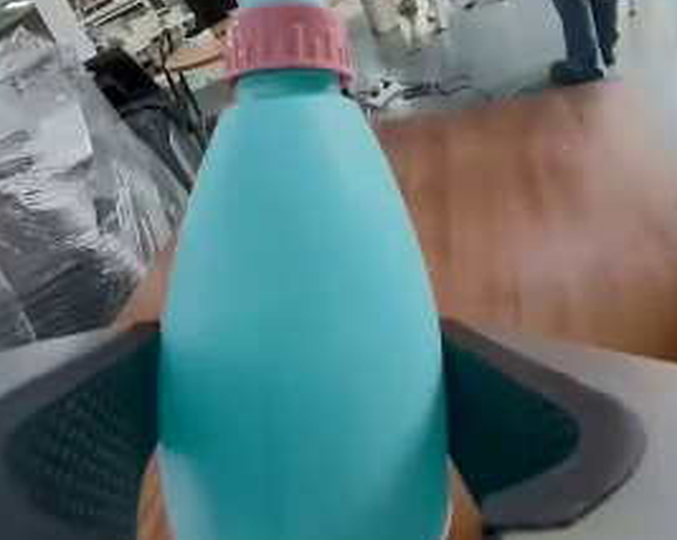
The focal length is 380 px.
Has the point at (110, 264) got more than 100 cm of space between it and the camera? No
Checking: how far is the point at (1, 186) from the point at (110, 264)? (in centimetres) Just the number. 19.5
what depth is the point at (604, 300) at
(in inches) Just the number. 10.2
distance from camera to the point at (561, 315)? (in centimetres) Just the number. 26.7
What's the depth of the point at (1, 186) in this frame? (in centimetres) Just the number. 37.2
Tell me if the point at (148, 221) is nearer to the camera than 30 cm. No
